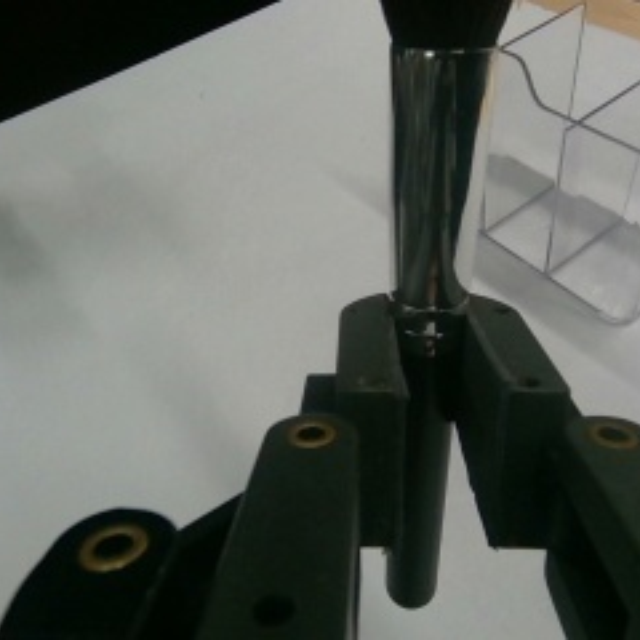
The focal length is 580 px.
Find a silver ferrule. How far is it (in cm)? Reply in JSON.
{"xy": [438, 78], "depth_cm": 7.4}
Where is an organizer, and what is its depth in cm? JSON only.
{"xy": [636, 84], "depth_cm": 22.3}
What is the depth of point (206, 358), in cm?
27.1
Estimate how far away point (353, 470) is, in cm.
6.4
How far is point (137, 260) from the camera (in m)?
0.322
